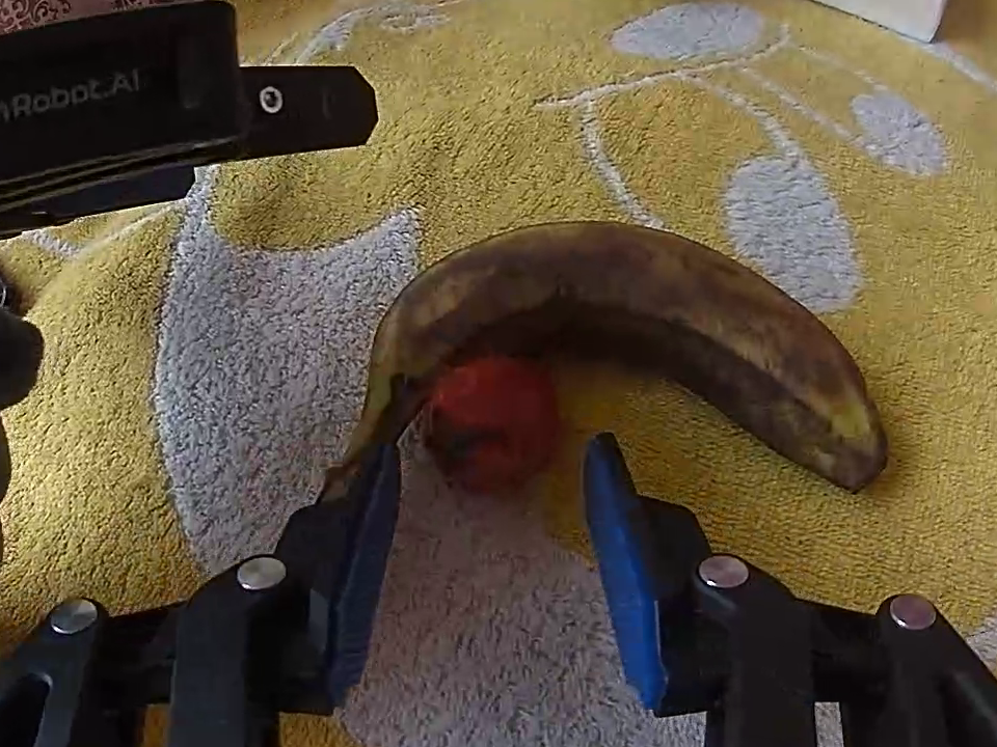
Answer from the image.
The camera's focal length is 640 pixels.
**Question:** How wide does the hand have to open to take the small red tomato-like fruit? Answer in cm.
**Answer:** 2.9

**Question:** Let me know the depth of the banana. Answer in cm.
**Answer:** 13.1

**Question:** how far between the small red tomato-like fruit seen at (x=490, y=417) and the banana seen at (x=651, y=300)
Answer in cm.
**Answer:** 4.2

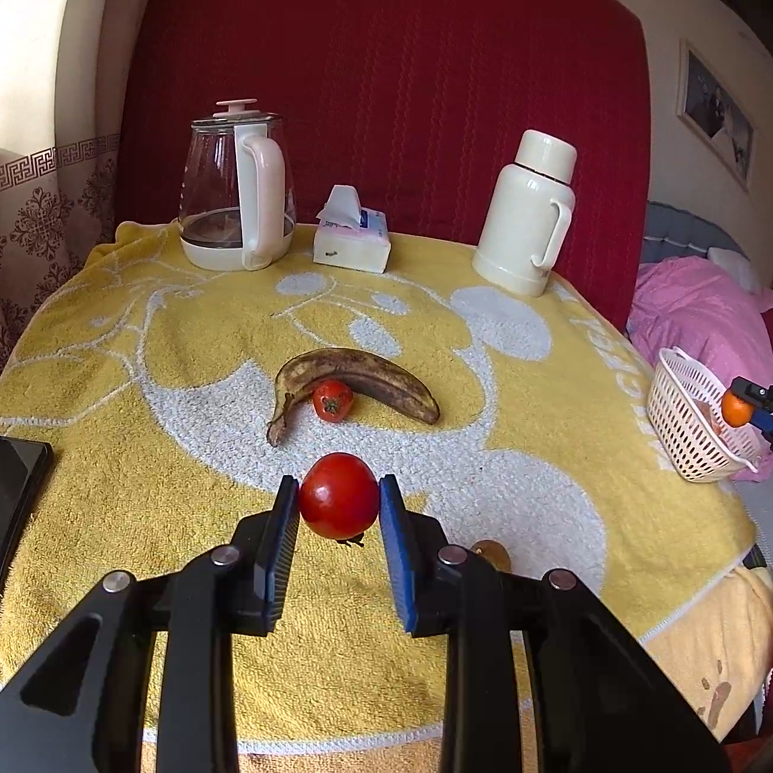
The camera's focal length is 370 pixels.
**Question:** How wide does the hand have to open to take the red tomato seen at (x=340, y=497)? Answer in cm.
**Answer:** 2.7

**Question:** Let me know the depth of the red tomato seen at (x=340, y=497). Answer in cm.
**Answer:** 10.8

**Question:** how far between the yellow towel seen at (x=145, y=368) and the red tomato seen at (x=340, y=497)
Answer in cm.
**Answer:** 21.9

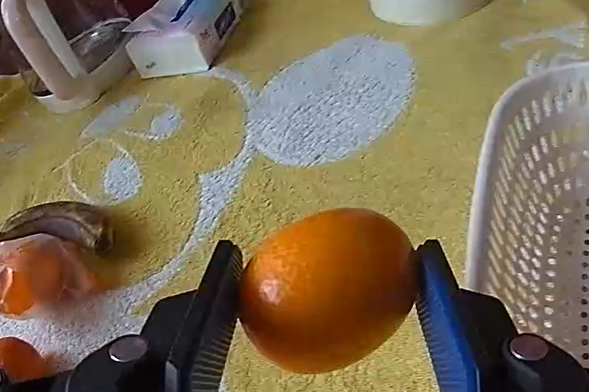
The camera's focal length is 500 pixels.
**Question:** How wide does the hand have to open to take the brownish round fruit seen at (x=331, y=284)? Answer in cm.
**Answer:** 4.3

**Question:** Let me know the depth of the brownish round fruit seen at (x=331, y=284). Answer in cm.
**Answer:** 10.3

